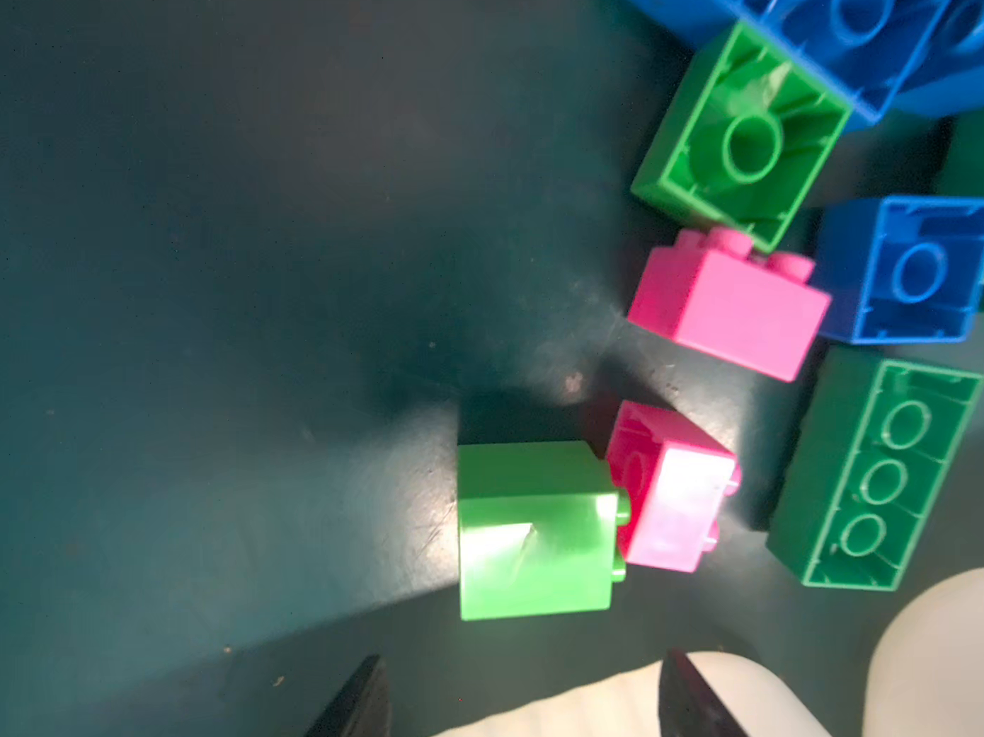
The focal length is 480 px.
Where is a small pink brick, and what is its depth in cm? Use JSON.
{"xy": [735, 305], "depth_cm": 10.4}
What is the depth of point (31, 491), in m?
0.127
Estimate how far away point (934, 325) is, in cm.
12.4
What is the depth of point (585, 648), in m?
0.166
